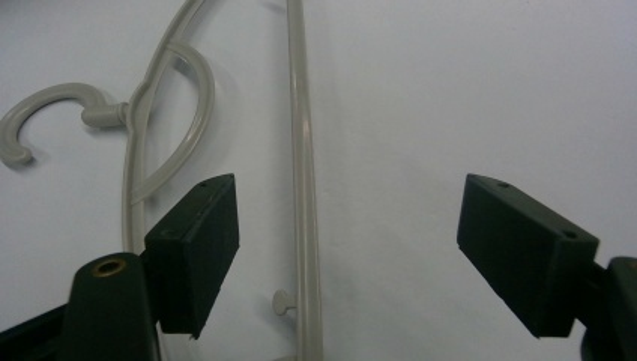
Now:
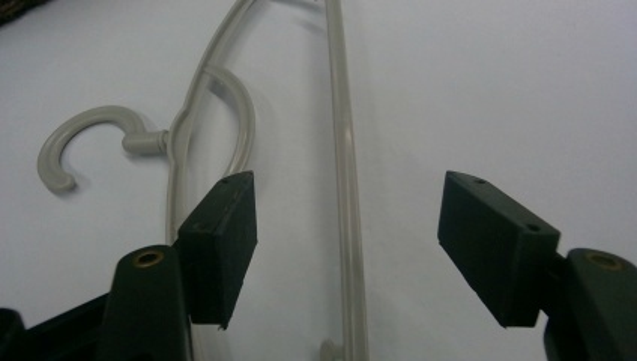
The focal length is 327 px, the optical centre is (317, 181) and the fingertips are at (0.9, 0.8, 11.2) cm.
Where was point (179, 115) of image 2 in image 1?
[140, 87]
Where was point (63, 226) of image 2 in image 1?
[19, 199]
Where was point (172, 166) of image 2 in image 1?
[130, 135]
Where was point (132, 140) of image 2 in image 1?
[92, 113]
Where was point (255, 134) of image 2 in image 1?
[217, 107]
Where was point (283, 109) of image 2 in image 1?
[245, 83]
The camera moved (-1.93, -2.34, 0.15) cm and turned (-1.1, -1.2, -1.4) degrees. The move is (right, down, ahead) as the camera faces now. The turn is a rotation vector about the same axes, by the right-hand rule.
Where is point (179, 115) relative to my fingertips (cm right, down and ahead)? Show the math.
Same point in image 1: (140, 87)
Lens distortion: small
Corrected for the turn = (140, 87) rotated by (1.1, 1.2, 1.4) degrees = (150, 77)
Parallax in y = 77 - 115 = -38 px
Pixels from centre = 77 - 181 = -104 px
Depth = (focal length * move down - pixels from centre * move ahead) / parallax = (327 * (-2.34) - (-104) * 0.15) / (-38) = (-765.18 - (-15.6)) / (-38) = -749.58 / (-38) = 19.7 cm
Right of the camera = (x - centre x) * depth / focal length = (179 - 317) * 19.7 / 327 = -8.3 cm
Down from the camera = (y - centre y) * depth / focal length = (115 - 181) * 19.7 / 327 = -4.0 cm
From the fingertips = (right, down, depth) - fingertips = (-8.3, -4.0, 19.7) - (0.9, 0.8, 11.2) = (-9.2, -4.8, 8.5) cm
Is that point where the fingertips would close? no
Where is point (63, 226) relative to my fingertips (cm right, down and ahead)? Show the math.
Same point in image 1: (19, 199)
Lens distortion: small
Corrected for the turn = (19, 199) rotated by (1.1, 1.2, 1.4) degrees = (31, 185)
Parallax in y = 185 - 226 = -41 px
Pixels from centre = 185 - 181 = 4 px
Depth = (focal length * move down - pixels from centre * move ahead) / parallax = (327 * (-2.34) - 4 * 0.15) / (-41) = (-765.18 - 0.6) / (-41) = -765.78 / (-41) = 18.7 cm
Right of the camera = (x - centre x) * depth / focal length = (63 - 317) * 18.7 / 327 = -14.5 cm
Down from the camera = (y - centre y) * depth / focal length = (226 - 181) * 18.7 / 327 = 2.6 cm
From the fingertips = (right, down, depth) - fingertips = (-14.5, 2.6, 18.7) - (0.9, 0.8, 11.2) = (-15.4, 1.8, 7.5) cm
Is that point where the fingertips would close? no
